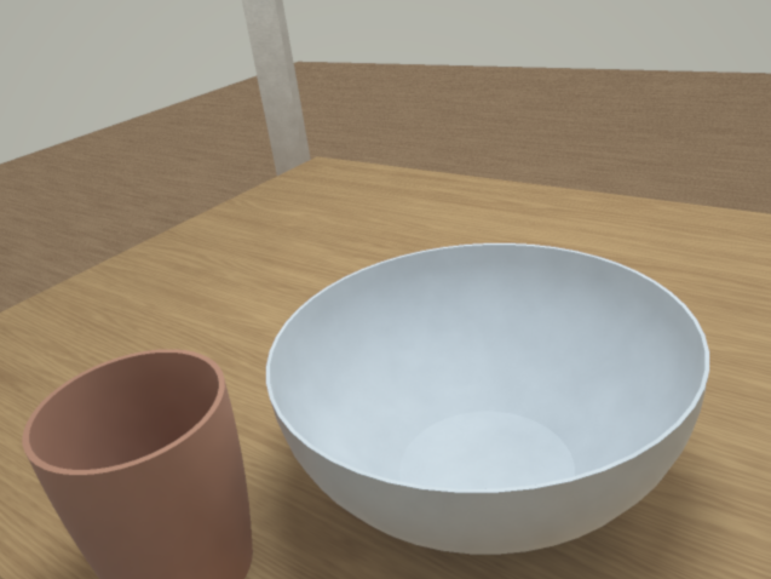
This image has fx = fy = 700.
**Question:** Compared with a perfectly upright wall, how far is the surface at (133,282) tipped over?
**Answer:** 90 deg

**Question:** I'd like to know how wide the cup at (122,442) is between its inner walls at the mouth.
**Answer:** 9 centimeters

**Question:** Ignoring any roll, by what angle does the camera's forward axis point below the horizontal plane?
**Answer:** 28 deg

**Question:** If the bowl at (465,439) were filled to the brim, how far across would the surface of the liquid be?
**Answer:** 22 centimeters

